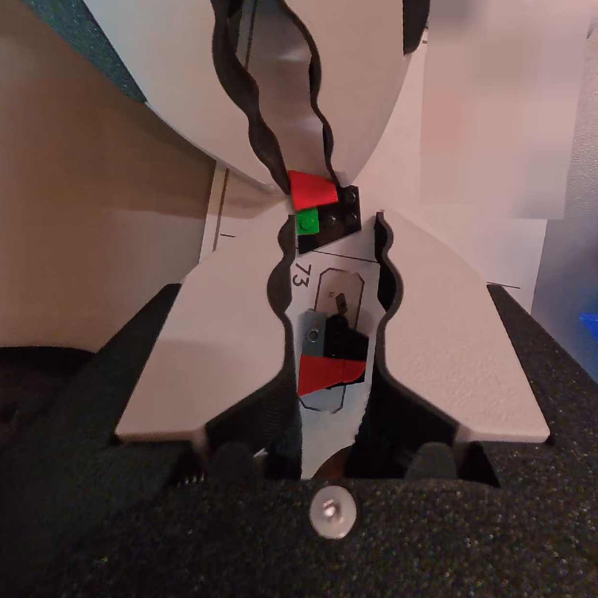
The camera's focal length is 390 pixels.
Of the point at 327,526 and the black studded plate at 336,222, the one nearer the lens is the point at 327,526.
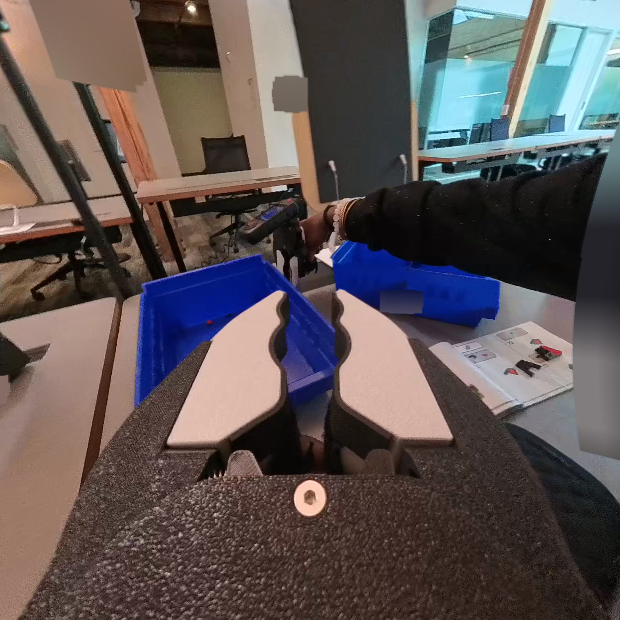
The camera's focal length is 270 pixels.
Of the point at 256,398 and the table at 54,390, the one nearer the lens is the point at 256,398.
